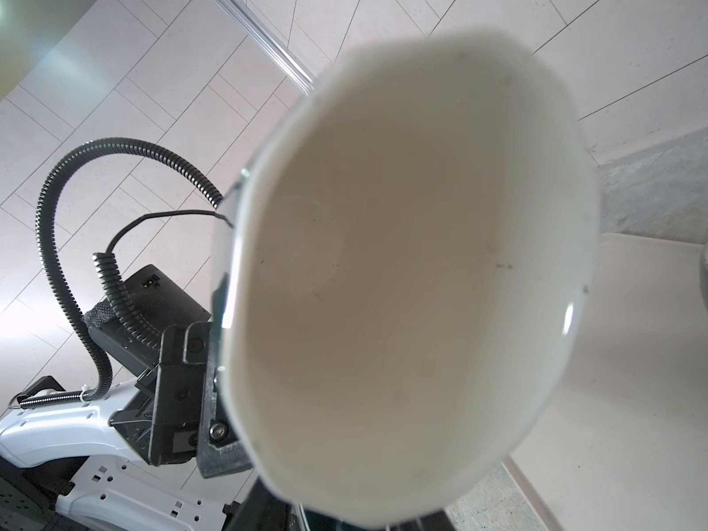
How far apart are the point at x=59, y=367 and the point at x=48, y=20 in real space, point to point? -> roughly 26.2 in
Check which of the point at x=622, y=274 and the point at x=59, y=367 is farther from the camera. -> the point at x=59, y=367
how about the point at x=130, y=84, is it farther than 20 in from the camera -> yes
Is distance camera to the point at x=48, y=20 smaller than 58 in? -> yes
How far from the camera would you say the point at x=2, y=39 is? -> roughly 21.8 in
